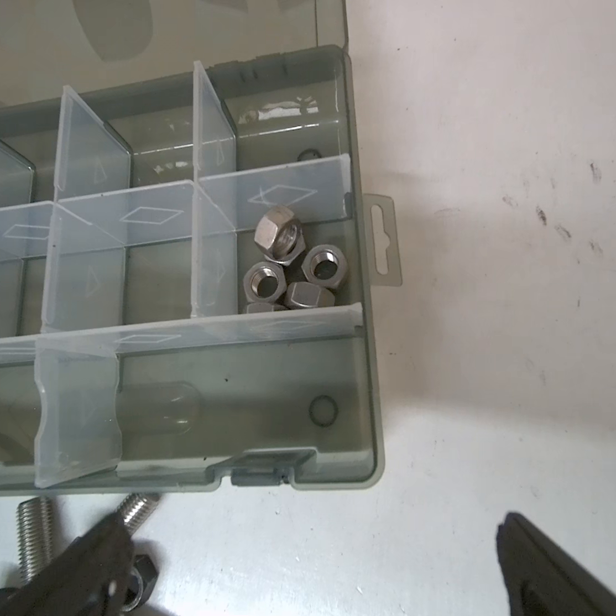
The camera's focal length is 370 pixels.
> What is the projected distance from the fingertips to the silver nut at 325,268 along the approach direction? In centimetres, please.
14.0 centimetres
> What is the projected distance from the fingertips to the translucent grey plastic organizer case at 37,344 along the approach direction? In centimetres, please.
8.3 centimetres
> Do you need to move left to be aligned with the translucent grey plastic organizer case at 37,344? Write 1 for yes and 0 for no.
1
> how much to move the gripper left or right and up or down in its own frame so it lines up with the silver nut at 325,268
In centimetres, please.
right by 0.9 centimetres, up by 2.2 centimetres
